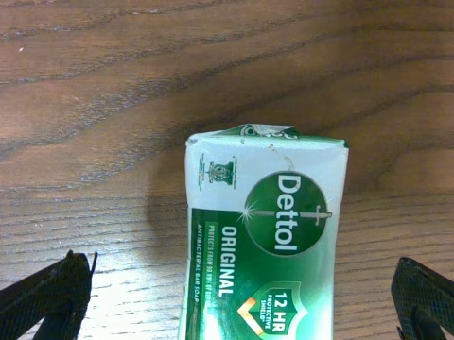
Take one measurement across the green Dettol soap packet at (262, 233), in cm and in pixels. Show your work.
True span ~ 4.8 cm
Opposite edges: (188, 231), (336, 236)
Span in the image = sqrt((336 - 188)**2 + (236 - 231)**2) = 148 px
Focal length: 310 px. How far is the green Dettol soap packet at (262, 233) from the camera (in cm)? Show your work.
Distance = focal length * true span / span in the image = 310 * 4.8 / 148 = 10.1 cm
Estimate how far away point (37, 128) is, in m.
0.12
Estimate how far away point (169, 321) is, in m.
0.13
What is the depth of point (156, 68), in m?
0.12
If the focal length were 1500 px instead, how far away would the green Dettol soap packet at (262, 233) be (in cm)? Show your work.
Distance = focal length * true span / span in the image = 1500 * 4.8 / 148 = 48.6 cm
